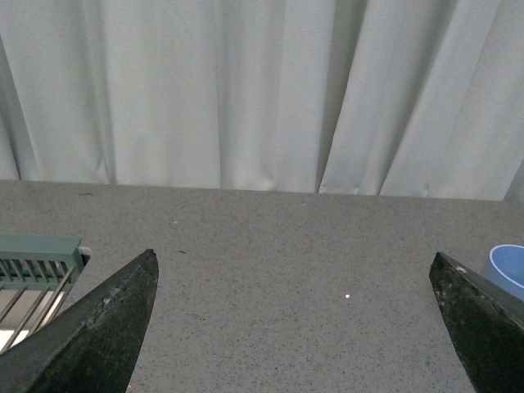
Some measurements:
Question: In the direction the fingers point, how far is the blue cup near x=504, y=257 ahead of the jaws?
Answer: 22.6 cm.

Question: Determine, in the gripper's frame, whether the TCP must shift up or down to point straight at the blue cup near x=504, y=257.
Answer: Down.

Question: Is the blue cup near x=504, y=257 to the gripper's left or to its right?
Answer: Right.

